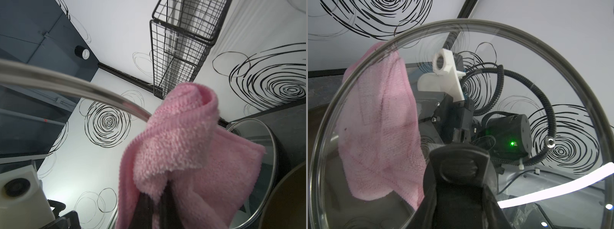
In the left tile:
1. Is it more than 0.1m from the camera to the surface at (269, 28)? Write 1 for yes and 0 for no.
1
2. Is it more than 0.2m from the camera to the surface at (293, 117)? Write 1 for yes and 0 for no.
1
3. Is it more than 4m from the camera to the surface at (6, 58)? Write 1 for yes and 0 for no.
0
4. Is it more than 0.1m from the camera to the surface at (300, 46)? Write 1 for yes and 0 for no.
1
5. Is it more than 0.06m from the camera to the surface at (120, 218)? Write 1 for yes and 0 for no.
1
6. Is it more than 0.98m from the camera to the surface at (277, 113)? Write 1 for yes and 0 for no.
0
